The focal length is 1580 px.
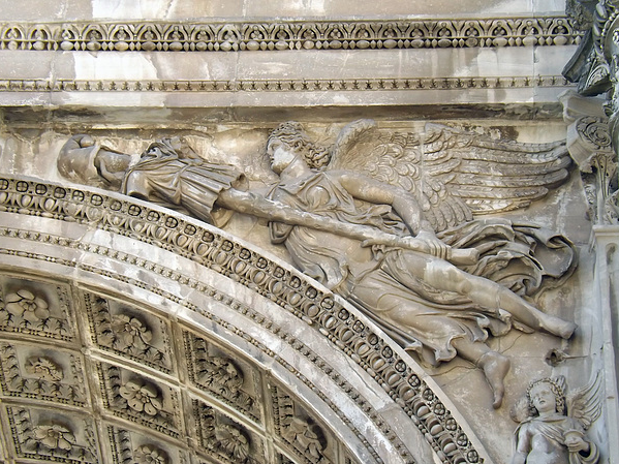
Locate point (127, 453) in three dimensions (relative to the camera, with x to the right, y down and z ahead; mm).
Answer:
(-1570, 1909, 13623)

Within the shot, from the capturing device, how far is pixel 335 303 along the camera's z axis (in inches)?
469

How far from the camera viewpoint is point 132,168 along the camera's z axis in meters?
12.8

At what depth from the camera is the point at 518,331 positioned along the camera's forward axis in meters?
11.9

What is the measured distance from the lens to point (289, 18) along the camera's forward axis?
43.7 ft

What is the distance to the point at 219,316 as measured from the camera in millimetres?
11968

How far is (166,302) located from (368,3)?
3.33 metres

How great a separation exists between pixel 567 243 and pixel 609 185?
545mm

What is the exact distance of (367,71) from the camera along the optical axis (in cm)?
1312

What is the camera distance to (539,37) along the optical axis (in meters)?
13.2

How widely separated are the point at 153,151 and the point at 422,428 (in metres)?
3.35

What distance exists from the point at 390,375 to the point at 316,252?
50.0 inches

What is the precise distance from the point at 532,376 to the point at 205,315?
2.50 meters

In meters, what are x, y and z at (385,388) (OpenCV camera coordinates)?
(0.56, 1.14, 11.52)

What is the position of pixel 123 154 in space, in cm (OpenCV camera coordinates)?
(-153, -64, 1302)

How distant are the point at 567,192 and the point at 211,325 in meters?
3.07

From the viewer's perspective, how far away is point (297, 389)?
11.6m

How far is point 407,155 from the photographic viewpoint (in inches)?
509
